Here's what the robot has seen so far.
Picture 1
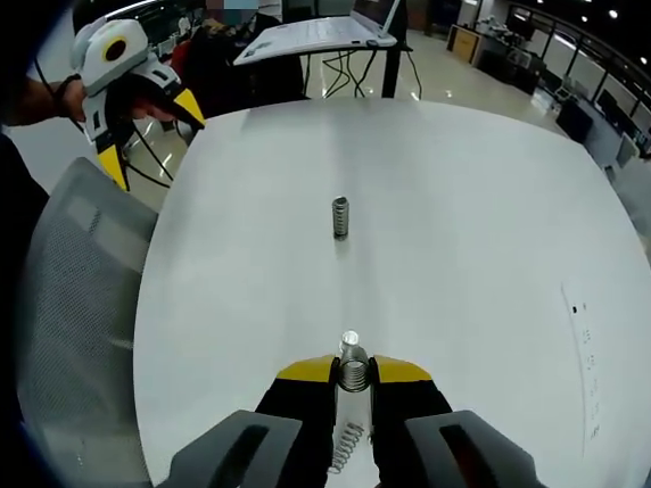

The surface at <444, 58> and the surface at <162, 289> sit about 198 inches from each other.
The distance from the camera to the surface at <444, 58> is 119 inches.
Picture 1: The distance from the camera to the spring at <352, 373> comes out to 4 inches.
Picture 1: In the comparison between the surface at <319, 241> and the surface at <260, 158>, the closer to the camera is the surface at <319, 241>.
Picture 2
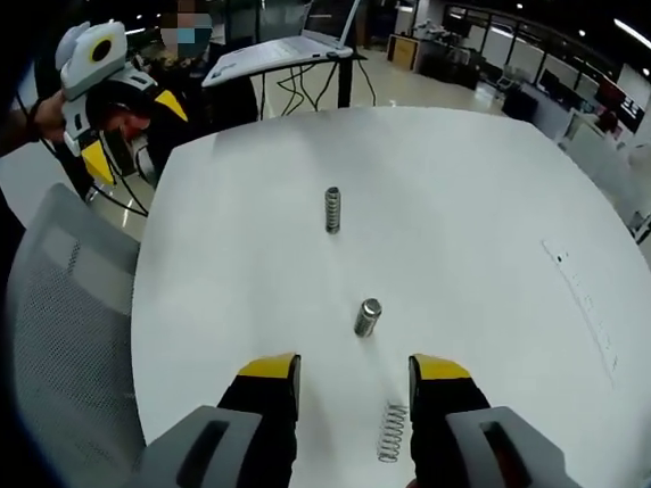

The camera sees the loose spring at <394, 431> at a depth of 6 inches.
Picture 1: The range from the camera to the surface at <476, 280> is 9 inches.
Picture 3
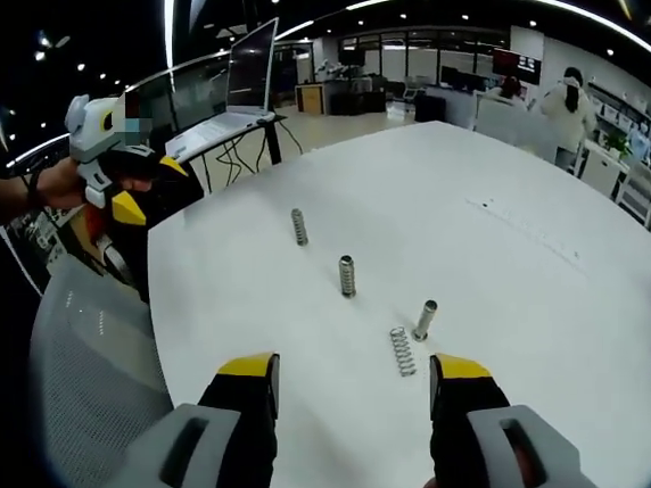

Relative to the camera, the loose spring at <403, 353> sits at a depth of 8 inches.
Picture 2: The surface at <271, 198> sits 12 inches from the camera.
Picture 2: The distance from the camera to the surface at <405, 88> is 113 inches.
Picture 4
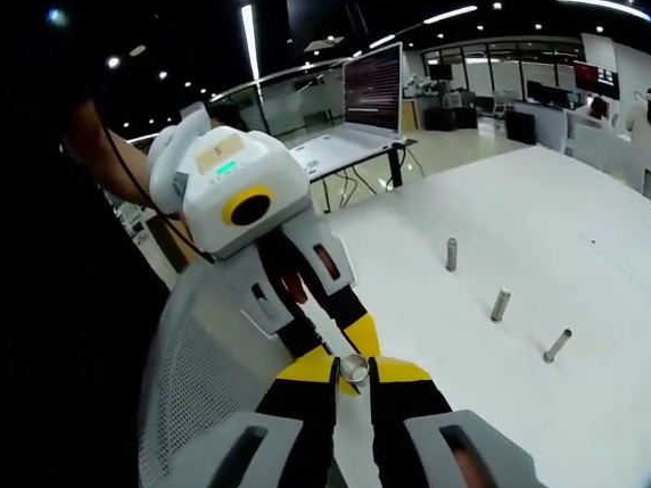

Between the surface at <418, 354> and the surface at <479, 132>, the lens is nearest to the surface at <418, 354>.
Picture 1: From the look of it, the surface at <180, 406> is 7 inches from the camera.
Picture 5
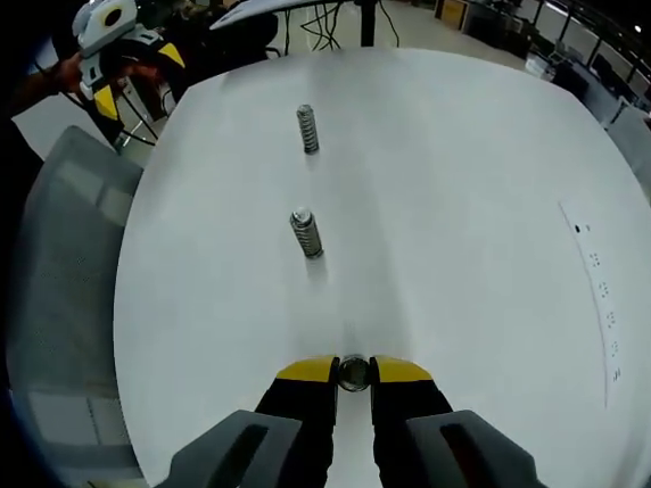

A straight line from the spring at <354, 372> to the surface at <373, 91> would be 14 inches long.
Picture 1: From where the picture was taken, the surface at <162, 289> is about 9 inches away.
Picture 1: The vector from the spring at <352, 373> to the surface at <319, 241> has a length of 7 inches.
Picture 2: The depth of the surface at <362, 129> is 17 inches.
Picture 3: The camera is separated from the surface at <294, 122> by 177 inches.
